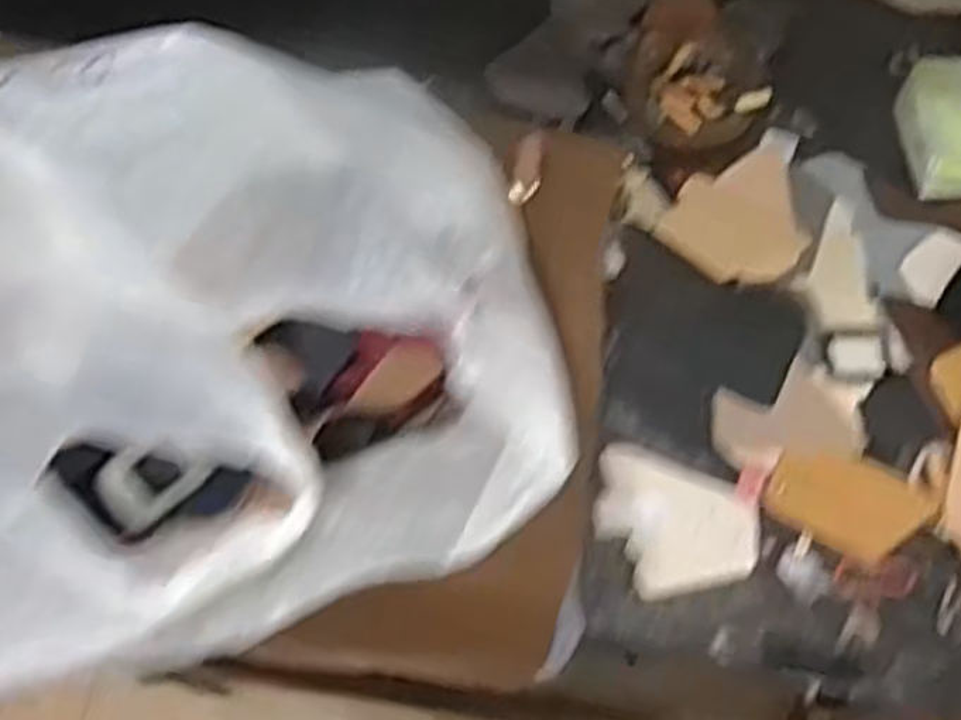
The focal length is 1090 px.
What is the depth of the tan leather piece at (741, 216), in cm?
81.5
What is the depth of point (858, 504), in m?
0.73
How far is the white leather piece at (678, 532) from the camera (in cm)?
72.7
